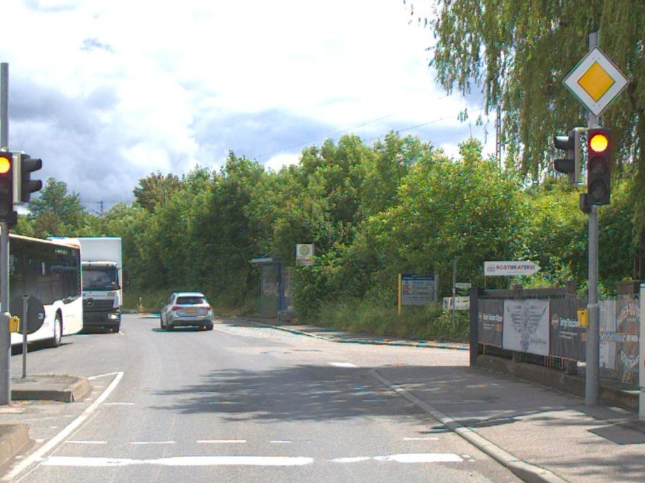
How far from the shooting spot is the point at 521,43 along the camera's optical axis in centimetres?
1880

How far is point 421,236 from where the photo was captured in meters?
40.9

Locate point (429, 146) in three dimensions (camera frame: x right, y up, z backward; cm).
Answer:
(379, 319, -4049)

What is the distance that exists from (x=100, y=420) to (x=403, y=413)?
145 inches

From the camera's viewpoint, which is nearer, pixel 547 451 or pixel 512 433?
pixel 547 451

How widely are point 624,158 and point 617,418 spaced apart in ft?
40.3

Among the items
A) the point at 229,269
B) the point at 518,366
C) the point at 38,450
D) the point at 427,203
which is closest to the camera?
the point at 38,450

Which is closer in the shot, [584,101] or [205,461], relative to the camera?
[205,461]

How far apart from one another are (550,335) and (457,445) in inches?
233

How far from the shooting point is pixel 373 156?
53.6 meters

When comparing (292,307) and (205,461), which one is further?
(292,307)

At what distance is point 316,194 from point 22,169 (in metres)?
38.4

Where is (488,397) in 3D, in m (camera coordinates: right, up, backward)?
(2.26, -2.02, -15.40)

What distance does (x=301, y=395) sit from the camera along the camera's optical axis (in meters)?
16.3

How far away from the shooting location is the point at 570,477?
28.1ft

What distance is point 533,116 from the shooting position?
22.1 m

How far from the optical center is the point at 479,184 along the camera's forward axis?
40180mm

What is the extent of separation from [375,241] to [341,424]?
3416 centimetres

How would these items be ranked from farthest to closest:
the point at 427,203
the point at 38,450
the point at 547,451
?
the point at 427,203 → the point at 38,450 → the point at 547,451

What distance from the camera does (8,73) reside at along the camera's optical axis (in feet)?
48.5

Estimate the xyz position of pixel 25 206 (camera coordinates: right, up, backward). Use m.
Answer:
(-3.87, 0.44, -14.75)

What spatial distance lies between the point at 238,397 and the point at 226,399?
20.6 inches

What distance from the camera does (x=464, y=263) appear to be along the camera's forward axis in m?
40.7
